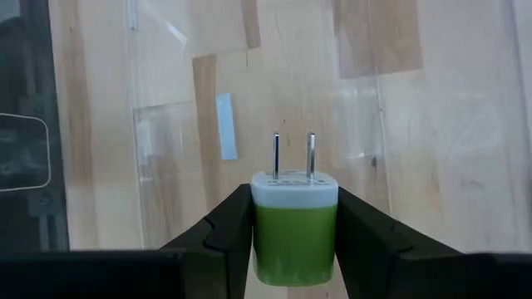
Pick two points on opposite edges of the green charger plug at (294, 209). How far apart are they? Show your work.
Actual size ≈ 2.6 cm
Opposite edges: (255, 210), (335, 209)
Size in pixels = sqrt((335 - 255)^2 + (210 - 209)^2) = 80 px
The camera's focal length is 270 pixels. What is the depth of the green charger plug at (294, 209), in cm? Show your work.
Depth = focal length * actual size / size in pixels = 270 * 2.6 / 80 = 8.8 cm
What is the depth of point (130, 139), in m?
0.171
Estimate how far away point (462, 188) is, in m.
0.143
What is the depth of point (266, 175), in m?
0.100
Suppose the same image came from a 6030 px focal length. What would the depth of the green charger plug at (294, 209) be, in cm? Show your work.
Depth = focal length * actual size / size in pixels = 6030 * 2.6 / 80 = 196.0 cm
